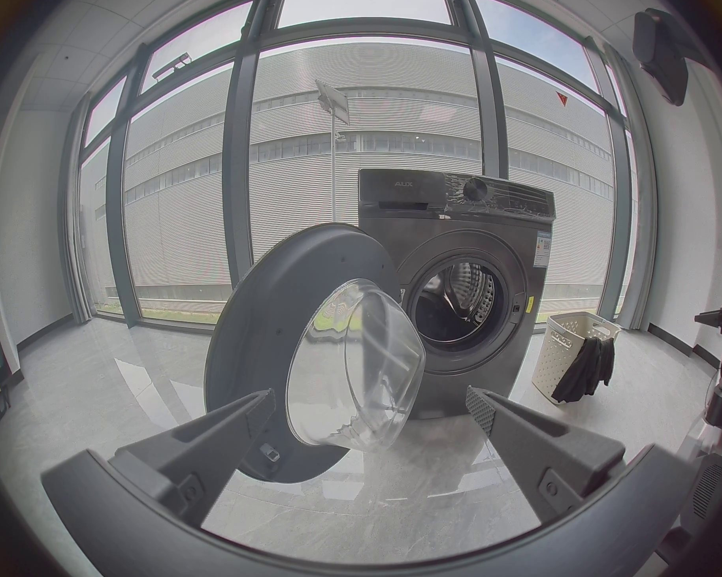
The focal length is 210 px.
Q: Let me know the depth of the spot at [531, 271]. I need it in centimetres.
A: 50.1
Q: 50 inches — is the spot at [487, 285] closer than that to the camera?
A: yes
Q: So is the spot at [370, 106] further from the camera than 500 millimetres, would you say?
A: yes
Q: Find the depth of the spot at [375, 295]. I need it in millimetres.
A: 327
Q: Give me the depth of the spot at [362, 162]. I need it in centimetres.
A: 103.0
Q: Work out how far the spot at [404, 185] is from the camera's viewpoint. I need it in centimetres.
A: 45.1
